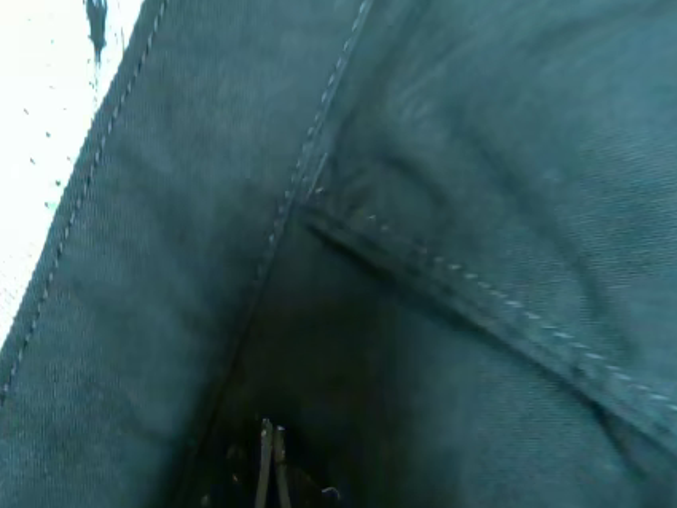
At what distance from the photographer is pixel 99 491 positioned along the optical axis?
0.101 meters

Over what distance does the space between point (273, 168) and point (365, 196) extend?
0.021 m

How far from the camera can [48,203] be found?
11.6cm

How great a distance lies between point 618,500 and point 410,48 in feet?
0.340

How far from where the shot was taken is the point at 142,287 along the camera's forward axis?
0.104m

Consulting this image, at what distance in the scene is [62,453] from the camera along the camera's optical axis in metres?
0.098

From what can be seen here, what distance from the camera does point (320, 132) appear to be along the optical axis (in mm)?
114

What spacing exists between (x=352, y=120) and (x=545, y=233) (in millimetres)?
47

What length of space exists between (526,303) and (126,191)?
86mm

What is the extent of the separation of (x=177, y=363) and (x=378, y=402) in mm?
44

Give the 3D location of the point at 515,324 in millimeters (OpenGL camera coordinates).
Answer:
(36, -15, -112)

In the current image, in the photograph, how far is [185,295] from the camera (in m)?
0.107

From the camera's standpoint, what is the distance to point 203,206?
10.8cm

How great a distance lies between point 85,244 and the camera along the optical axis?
0.331 feet

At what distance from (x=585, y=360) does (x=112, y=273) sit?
0.324ft

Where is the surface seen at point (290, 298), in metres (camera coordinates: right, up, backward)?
(-0.011, -0.010, -0.113)

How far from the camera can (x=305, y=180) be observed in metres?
0.114

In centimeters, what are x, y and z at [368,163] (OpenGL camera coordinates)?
(0.6, 2.0, -11.5)
